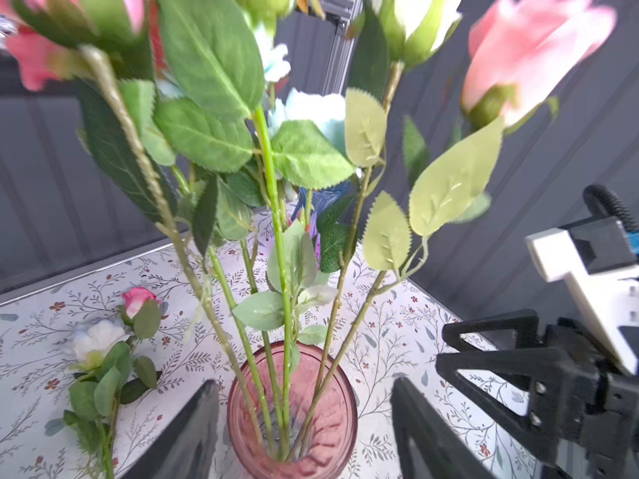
**what is distance of the spot at (x=6, y=394) to the camera**
approximately 0.318 m

**How far does the camera sit from the coral rose at pixel (x=522, y=54)?**
approximately 0.107 m

**Quick one: the spot at (x=367, y=261) or the spot at (x=370, y=323), which is farther out from the camera?**
the spot at (x=370, y=323)

**Does the spot at (x=224, y=388) appear deeper in the image than the spot at (x=338, y=158)? Yes or no?**
yes

